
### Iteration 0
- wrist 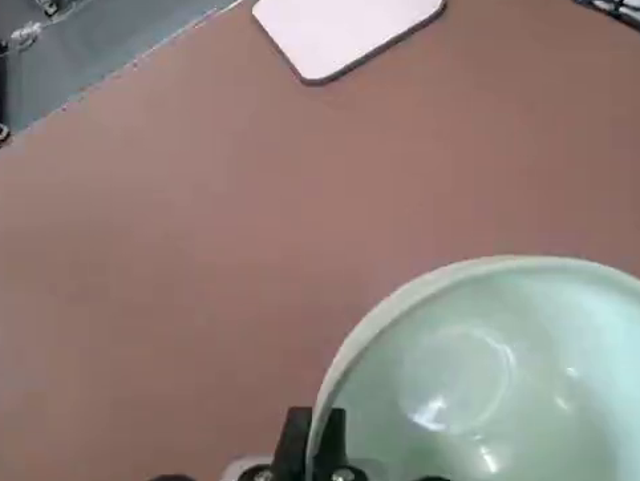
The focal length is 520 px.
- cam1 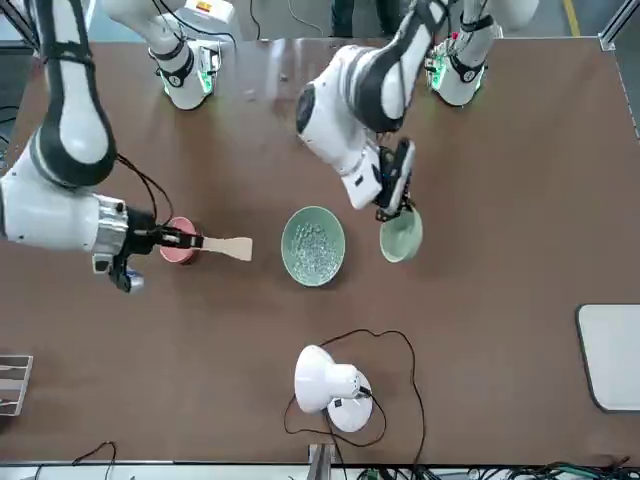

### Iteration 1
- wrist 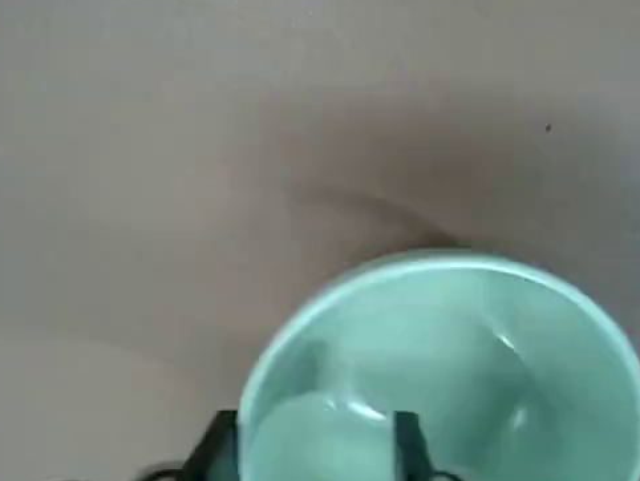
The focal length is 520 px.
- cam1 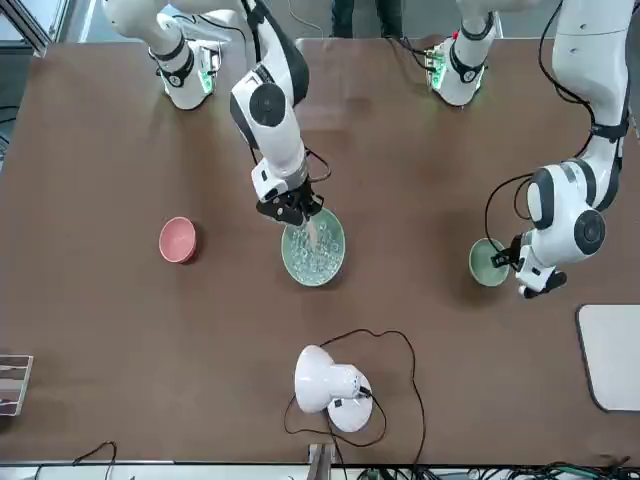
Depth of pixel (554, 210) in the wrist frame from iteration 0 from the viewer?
Approximately 19.8 inches.
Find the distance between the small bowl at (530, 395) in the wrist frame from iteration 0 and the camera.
6.9 inches.
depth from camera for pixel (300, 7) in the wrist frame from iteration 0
Somewhere near 34.6 inches.
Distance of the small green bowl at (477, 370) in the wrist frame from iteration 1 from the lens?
Approximately 6.9 inches.
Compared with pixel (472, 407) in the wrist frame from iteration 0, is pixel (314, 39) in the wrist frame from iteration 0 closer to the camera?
no
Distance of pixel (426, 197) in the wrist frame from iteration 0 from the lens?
It's 22.3 inches away.
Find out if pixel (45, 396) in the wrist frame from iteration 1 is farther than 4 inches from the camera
yes
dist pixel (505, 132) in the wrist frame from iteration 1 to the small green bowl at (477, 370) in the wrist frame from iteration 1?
My estimate is 3.2 inches.
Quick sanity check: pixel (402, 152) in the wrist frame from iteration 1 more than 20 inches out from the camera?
no
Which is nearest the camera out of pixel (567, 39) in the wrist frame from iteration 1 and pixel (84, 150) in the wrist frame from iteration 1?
That's pixel (567, 39) in the wrist frame from iteration 1.
